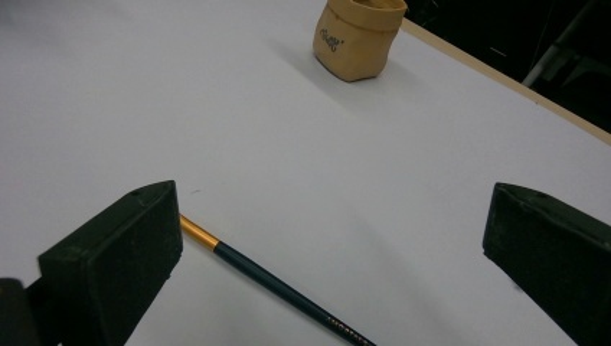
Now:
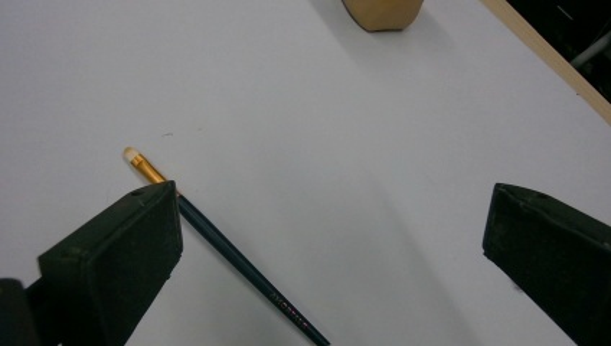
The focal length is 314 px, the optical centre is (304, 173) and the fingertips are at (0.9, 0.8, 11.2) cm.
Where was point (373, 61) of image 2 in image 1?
[359, 104]
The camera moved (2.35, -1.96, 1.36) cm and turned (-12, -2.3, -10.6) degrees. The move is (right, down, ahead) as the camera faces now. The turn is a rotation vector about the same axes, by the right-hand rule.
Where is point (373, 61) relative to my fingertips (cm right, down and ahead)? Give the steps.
Same point in image 1: (359, 104)
Lens distortion: small
Without the rotation = (359, 104) rotated by (12, 2.3, 10.6) degrees = (395, 44)
Shift in x = 395 - 373 = 22 px
Pixels from centre = 395 - 304 = 91 px
Depth = (focal length * move right - pixels from centre * move ahead) / shift = (314 * 2.35 - 91 * 1.36) / 22 = (737.9 - 123.76) / 22 = 614.14 / 22 = 27.9 cm
Right of the camera ~ 6.2 cm
Down from the camera ~ -10.1 cm
Offset = (right, down, depth) - fingertips = (6.2, -10.1, 27.9) - (0.9, 0.8, 11.2) = (5.3, -10.9, 16.7) cm
If I closed now, would that point be between the fingertips? no
